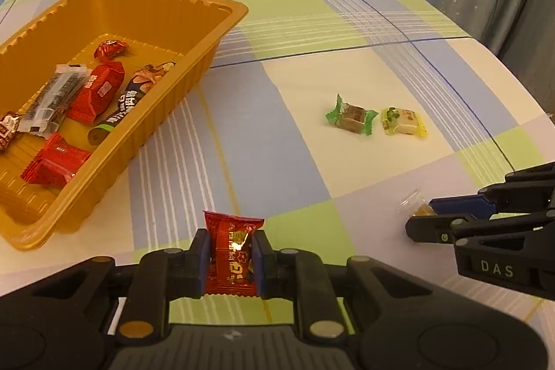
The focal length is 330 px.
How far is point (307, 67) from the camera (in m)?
0.327
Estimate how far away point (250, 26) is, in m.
0.373
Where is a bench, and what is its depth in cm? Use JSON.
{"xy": [327, 26], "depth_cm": 38.0}
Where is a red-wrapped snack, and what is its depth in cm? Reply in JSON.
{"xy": [233, 252], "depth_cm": 14.5}
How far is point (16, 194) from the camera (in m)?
0.229
